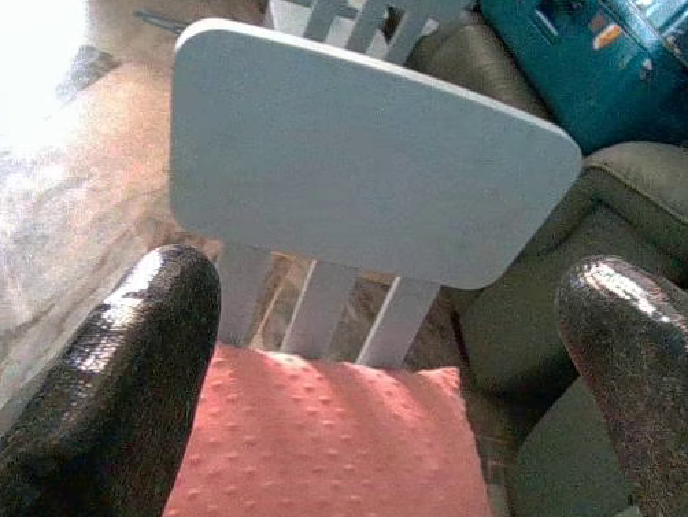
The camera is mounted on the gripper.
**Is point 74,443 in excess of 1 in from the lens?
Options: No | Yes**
Yes

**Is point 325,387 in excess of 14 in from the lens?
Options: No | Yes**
Yes

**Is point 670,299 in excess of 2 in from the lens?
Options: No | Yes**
Yes

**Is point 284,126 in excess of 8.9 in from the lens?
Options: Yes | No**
Yes

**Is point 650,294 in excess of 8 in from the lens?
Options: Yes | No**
No

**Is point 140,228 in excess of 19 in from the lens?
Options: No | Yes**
Yes

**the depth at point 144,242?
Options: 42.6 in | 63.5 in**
42.6 in

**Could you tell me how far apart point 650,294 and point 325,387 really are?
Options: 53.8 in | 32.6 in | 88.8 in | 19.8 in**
19.8 in

